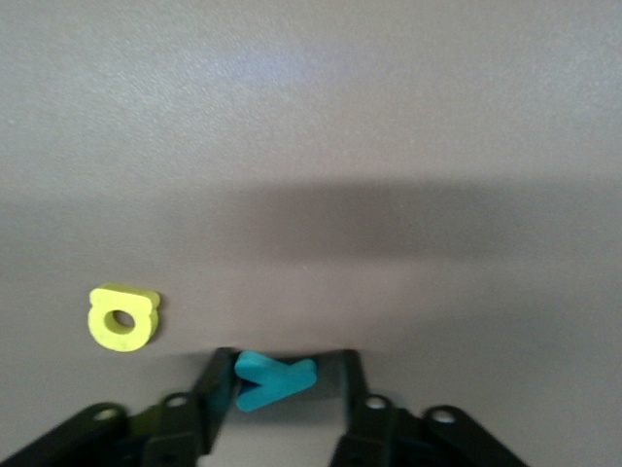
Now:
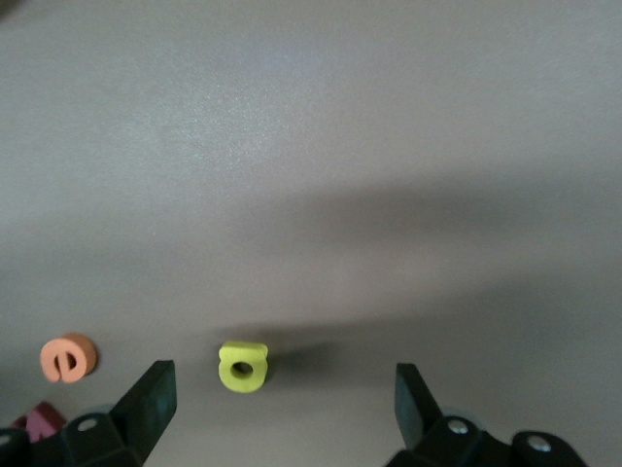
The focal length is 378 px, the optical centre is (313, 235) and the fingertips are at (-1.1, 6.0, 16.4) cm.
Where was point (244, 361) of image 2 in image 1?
[124, 310]
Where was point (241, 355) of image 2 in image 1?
[120, 301]
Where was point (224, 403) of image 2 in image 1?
[90, 360]
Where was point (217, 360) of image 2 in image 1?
[90, 306]
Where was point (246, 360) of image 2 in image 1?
[126, 308]
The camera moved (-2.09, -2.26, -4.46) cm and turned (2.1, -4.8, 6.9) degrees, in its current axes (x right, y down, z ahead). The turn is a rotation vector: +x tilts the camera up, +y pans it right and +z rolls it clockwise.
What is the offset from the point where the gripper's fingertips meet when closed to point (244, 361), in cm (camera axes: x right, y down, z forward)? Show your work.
In image 1: (124, 310)
Lens distortion: small
With the camera's turn undone = (124, 310) rotated by (-2.1, 4.8, -6.9) degrees = (171, 341)
Shift in x = 171 - 244 = -73 px
Pixels from centre = 171 - 313 = -142 px
Depth = (focal length * move right - pixels from centre * move ahead) / shift = (378 * (-2.09) - (-142) * (-4.46)) / (-73) = (-790.02 - 633.32) / (-73) = -1423.34 / (-73) = 19.5 cm
Right of the camera = (x - centre x) * depth / focal length = (244 - 313) * 19.5 / 378 = -3.6 cm
Down from the camera = (y - centre y) * depth / focal length = (361 - 235) * 19.5 / 378 = 6.5 cm
Offset = (right, down, depth) - fingertips = (-3.6, 6.5, 19.5) - (-1.1, 6.0, 16.4) = (-2.5, 0.5, 3.1) cm
Is that point where the fingertips would close? no
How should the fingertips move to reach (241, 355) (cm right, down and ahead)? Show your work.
In image 1: (120, 301)
Lens distortion: small
With the camera's turn undone = (120, 301) rotated by (-2.1, 4.8, -6.9) degrees = (167, 333)
Shift in x = 167 - 241 = -74 px
Pixels from centre = 167 - 313 = -146 px
Depth = (focal length * move right - pixels from centre * move ahead) / shift = (378 * (-2.09) - (-146) * (-4.46)) / (-74) = (-790.02 - 651.16) / (-74) = -1441.18 / (-74) = 19.5 cm
Right of the camera = (x - centre x) * depth / focal length = (241 - 313) * 19.5 / 378 = -3.7 cm
Down from the camera = (y - centre y) * depth / focal length = (355 - 235) * 19.5 / 378 = 6.2 cm
Offset = (right, down, depth) - fingertips = (-3.7, 6.2, 19.5) - (-1.1, 6.0, 16.4) = (-2.6, 0.2, 3.1) cm
Is that point where the fingertips would close? no
